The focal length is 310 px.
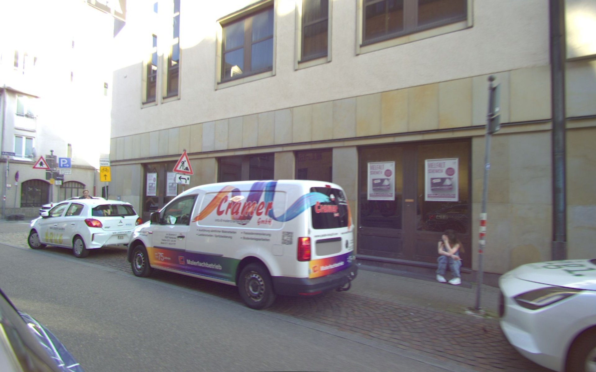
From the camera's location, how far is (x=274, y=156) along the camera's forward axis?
29.1 feet

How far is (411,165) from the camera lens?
6740mm

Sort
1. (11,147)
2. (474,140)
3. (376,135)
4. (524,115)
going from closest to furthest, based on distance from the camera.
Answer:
(524,115) → (474,140) → (376,135) → (11,147)

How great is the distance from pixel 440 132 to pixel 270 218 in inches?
165

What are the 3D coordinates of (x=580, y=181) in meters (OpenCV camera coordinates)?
(4.79, -0.06, 5.17)

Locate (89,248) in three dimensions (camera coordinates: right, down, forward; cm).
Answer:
(-500, 152, 759)

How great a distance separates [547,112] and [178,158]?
33.0 ft

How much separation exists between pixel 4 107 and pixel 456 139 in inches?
1001

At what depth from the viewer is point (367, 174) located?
7.34 m

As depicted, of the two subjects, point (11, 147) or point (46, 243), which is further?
point (11, 147)

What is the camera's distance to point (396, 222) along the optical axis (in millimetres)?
6941

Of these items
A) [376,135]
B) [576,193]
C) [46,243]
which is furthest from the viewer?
[46,243]

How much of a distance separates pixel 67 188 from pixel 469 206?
25.9 meters

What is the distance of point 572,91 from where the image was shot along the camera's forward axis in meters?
5.25

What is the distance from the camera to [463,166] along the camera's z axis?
621 centimetres

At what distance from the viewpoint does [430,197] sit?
257 inches

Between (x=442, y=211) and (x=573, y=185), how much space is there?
2098 mm

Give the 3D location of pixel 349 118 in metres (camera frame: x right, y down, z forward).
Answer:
(1.36, -1.55, 7.44)

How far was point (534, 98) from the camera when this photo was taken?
552cm

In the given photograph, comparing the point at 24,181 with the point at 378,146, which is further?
the point at 24,181

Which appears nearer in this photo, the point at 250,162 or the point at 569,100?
the point at 569,100

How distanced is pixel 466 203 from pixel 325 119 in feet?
12.1

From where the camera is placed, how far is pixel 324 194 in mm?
4291
